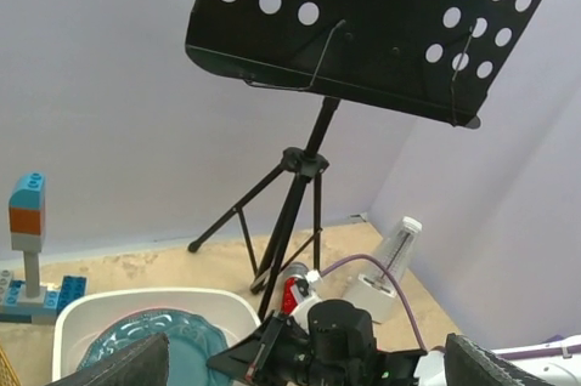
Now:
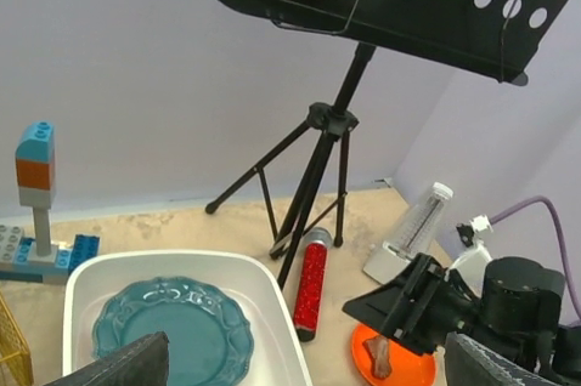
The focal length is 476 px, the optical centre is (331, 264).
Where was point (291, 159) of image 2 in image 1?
[267, 200]
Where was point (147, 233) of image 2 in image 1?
[132, 273]
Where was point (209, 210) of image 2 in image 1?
[192, 249]
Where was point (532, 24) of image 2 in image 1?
[480, 75]
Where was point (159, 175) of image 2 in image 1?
[143, 217]
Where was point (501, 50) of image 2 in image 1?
[452, 98]
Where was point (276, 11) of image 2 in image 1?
[248, 72]
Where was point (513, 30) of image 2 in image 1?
[462, 81]
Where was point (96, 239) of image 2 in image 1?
[83, 280]
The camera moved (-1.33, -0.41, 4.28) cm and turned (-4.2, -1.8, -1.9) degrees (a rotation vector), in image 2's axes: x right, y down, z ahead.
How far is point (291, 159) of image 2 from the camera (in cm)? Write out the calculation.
Match in image 1: (267, 200)
Lens distortion: small
Without the rotation = (267, 200) rotated by (4.2, 1.8, 1.9) degrees = (284, 162)
Shift in x = 284 - 291 = -7 px, too small to triangulate
Depth ≈ 92.1 cm
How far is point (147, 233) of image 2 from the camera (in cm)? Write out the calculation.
Match in image 1: (132, 273)
Lens distortion: small
Without the rotation = (132, 273) rotated by (4.2, 1.8, 1.9) degrees = (149, 232)
Shift in x = 149 - 147 = 2 px, too small to triangulate
Depth ≈ 76.2 cm
